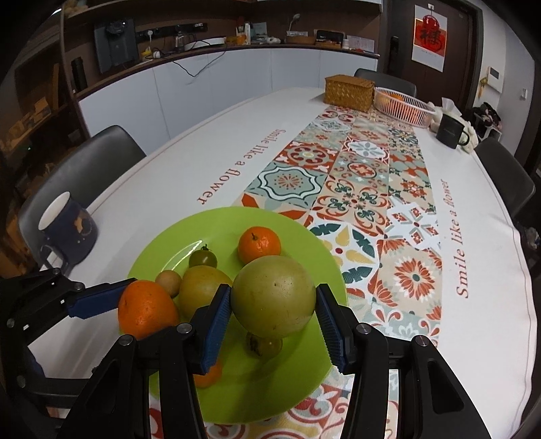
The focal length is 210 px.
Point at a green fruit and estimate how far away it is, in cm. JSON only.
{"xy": [273, 293], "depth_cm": 9.8}
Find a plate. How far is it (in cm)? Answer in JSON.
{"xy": [254, 389], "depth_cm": 12.6}
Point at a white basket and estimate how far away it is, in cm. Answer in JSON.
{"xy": [410, 110], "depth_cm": 49.3}
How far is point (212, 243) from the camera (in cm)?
22.4
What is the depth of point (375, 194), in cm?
28.4
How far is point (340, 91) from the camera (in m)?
0.545
